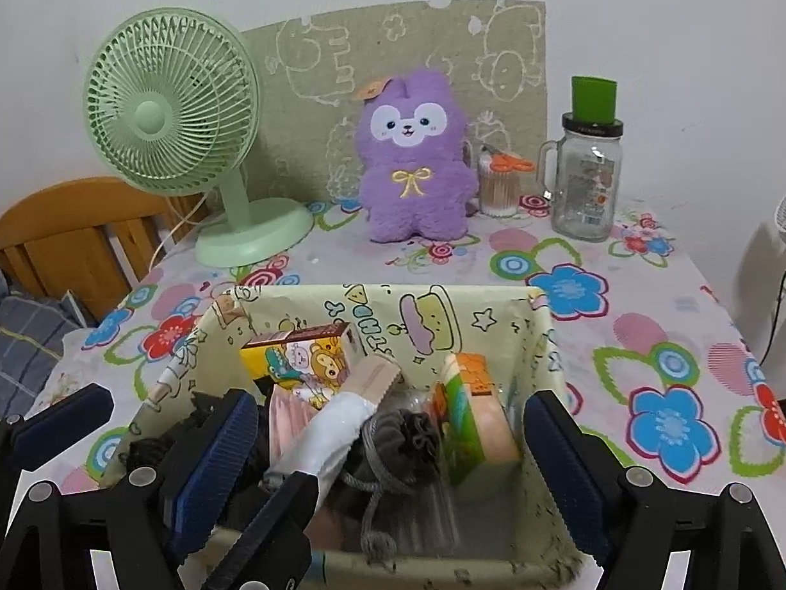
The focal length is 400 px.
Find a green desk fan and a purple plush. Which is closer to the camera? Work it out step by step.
Green desk fan: pixel (168, 120), depth ~ 31.9 cm
Purple plush: pixel (415, 158), depth ~ 42.6 cm
Compare the depths: 31.9 < 42.6
Closer to the camera: green desk fan
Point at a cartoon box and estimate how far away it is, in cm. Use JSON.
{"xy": [302, 356], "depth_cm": 22.0}
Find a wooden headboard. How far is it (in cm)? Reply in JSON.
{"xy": [72, 229], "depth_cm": 66.7}
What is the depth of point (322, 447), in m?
0.158
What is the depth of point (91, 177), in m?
0.600
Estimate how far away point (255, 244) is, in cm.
46.7
